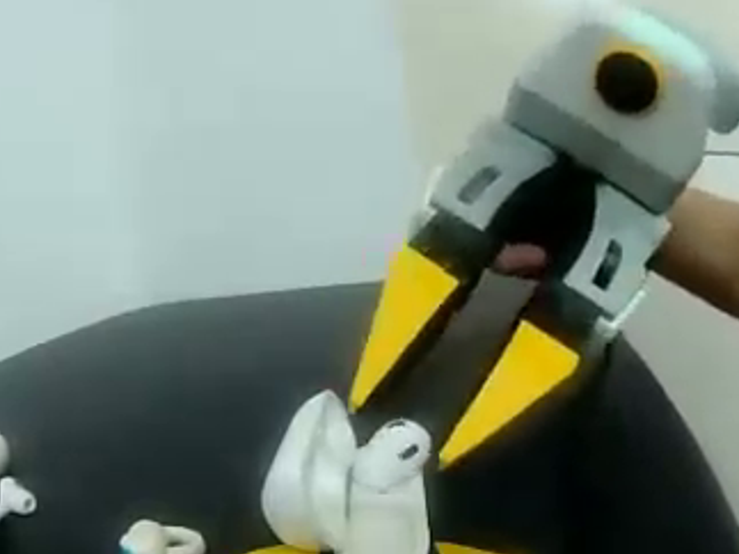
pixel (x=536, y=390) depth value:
121 millimetres
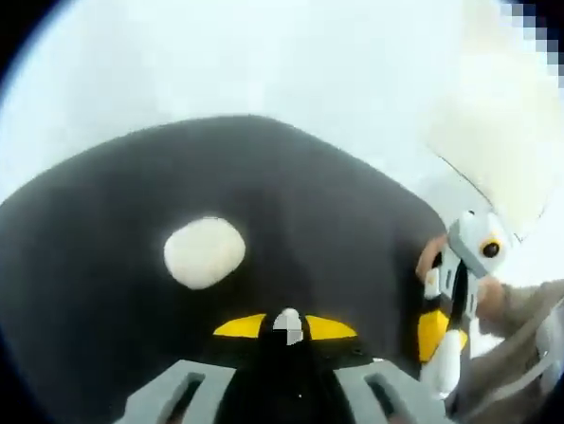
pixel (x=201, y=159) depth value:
274 millimetres
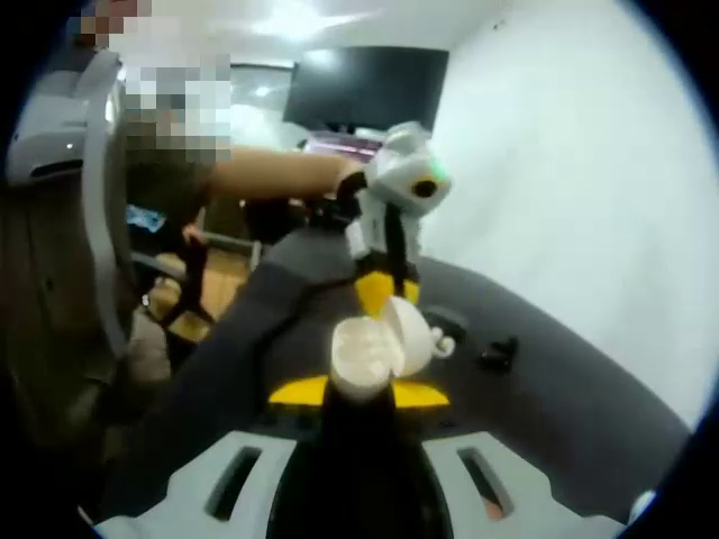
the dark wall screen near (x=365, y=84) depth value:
645 millimetres
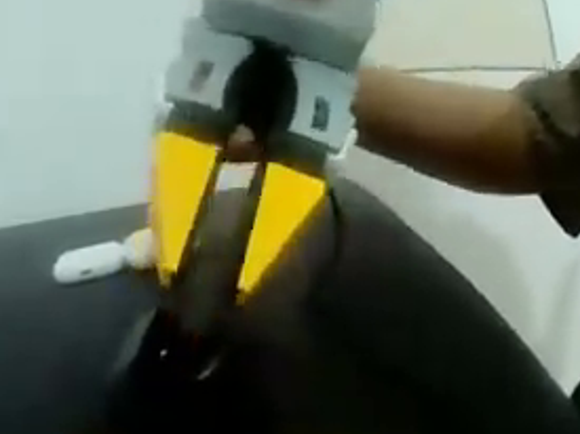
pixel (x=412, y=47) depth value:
655 millimetres
